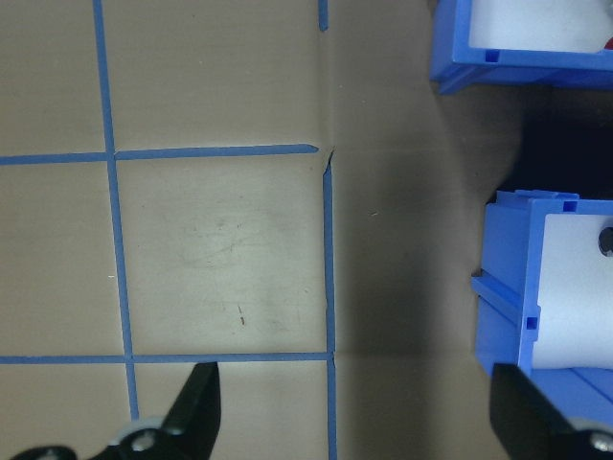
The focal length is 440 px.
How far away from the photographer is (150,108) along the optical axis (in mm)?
489

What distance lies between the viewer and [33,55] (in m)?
0.487

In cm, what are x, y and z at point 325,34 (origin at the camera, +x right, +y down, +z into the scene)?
(1.5, -20.8, 46.9)

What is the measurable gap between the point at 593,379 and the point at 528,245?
213 mm

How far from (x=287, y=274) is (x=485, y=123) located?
0.890ft

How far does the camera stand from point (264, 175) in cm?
49.3

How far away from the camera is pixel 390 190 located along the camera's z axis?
48.8 cm

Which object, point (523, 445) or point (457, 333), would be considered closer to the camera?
point (523, 445)

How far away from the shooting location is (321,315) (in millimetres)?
512

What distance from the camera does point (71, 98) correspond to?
19.34 inches

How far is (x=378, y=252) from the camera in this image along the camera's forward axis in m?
0.499

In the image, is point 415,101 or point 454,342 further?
point 454,342

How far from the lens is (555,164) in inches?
18.75

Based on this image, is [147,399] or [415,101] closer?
[415,101]

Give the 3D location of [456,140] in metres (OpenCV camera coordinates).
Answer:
(0.157, -0.097, 0.477)

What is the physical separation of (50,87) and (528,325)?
0.543 m

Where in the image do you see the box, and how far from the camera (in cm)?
[517,57], 33.8 cm

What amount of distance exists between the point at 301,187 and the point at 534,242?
0.241m
